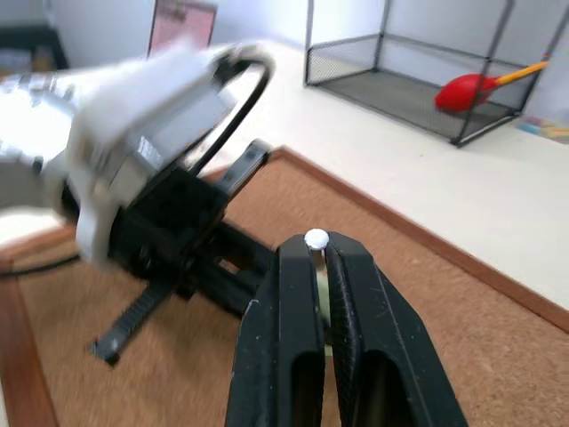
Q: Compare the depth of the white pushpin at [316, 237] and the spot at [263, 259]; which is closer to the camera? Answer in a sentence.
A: Comparing the white pushpin at [316, 237] and the spot at [263, 259], the smaller distance from the camera belongs to the white pushpin at [316, 237].
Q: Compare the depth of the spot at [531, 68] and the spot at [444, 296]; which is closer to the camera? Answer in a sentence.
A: Comparing the spot at [531, 68] and the spot at [444, 296], the smaller distance from the camera belongs to the spot at [444, 296].
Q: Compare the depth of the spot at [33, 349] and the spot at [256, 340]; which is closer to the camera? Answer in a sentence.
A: Comparing the spot at [33, 349] and the spot at [256, 340], the smaller distance from the camera belongs to the spot at [256, 340].
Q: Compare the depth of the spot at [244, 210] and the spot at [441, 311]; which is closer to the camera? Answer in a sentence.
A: Comparing the spot at [244, 210] and the spot at [441, 311], the smaller distance from the camera belongs to the spot at [441, 311].
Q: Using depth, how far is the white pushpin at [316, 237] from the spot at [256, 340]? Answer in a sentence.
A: In the real scene, the white pushpin at [316, 237] and the spot at [256, 340] are separated by 0.039 m, point to point.
